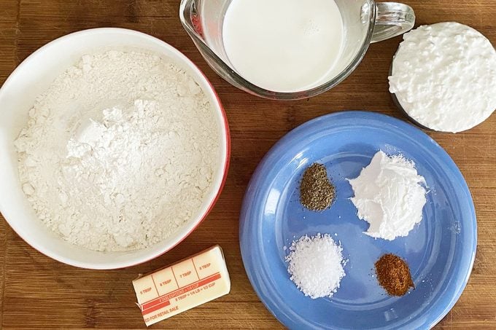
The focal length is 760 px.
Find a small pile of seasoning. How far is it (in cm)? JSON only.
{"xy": [316, 265], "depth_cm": 51.4}
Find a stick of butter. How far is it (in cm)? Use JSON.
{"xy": [182, 285], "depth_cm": 51.1}
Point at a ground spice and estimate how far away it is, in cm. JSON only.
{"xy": [316, 189], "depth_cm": 52.3}
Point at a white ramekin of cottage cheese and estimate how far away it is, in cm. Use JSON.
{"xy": [444, 77], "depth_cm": 50.2}
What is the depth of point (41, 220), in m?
0.507
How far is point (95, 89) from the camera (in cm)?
50.6
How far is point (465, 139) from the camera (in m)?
0.538
